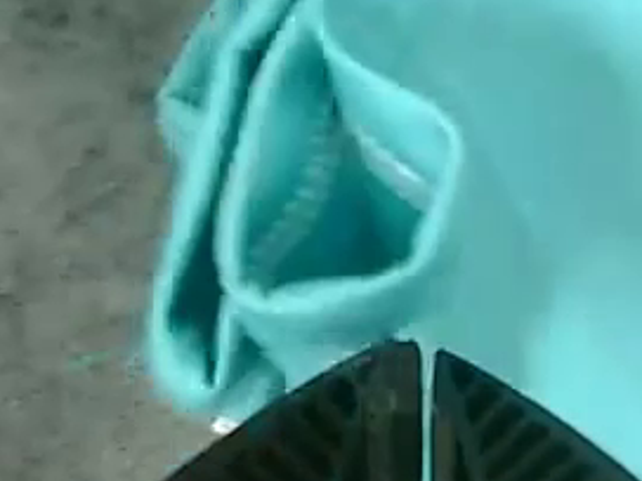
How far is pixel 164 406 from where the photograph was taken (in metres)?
0.21

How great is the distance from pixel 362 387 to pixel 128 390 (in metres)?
0.10

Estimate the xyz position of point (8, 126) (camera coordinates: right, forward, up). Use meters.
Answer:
(-0.052, 0.192, 0.020)

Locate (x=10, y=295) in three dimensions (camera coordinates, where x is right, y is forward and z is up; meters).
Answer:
(-0.056, 0.207, -0.010)

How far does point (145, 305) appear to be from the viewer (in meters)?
0.20

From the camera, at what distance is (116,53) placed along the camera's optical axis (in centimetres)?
18.3

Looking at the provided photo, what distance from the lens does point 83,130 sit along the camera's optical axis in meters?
0.19

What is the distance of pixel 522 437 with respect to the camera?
0.371ft

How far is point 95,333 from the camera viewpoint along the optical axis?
0.21 m

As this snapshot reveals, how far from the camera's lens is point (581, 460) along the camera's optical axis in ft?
0.35

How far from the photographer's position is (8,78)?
0.19 m

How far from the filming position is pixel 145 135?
0.620 ft

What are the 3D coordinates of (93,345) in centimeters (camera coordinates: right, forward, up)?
(-4.2, 20.9, -1.9)
